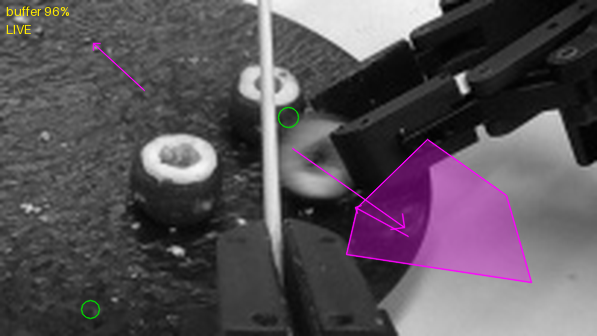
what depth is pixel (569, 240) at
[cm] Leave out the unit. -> 26.3
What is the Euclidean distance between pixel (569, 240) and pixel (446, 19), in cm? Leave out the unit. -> 9.9
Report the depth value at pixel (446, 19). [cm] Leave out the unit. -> 24.8
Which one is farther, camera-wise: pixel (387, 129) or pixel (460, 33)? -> pixel (460, 33)
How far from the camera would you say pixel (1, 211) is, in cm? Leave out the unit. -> 18.9
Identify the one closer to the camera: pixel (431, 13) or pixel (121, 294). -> pixel (121, 294)
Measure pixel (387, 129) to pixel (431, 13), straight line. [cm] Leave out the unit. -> 21.8
